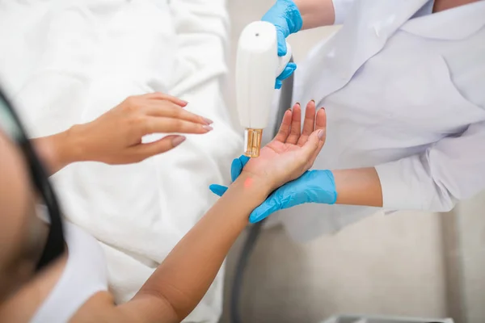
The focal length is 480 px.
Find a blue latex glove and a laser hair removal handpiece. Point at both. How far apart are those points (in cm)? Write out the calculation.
Blue latex glove: at (288, 191), depth ≈ 88.6 cm
Laser hair removal handpiece: at (257, 81), depth ≈ 69.9 cm
Gap in the image plane ≈ 18.3 cm
Depth gap = 88.6 - 69.9 = 18.7 cm
Total distance = √(gap in the image plane² + depth gap²) = √(18.3² + 18.7²) = 26.2 cm
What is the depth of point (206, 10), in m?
1.01
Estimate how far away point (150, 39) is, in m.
0.93
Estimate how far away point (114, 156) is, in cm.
77.0
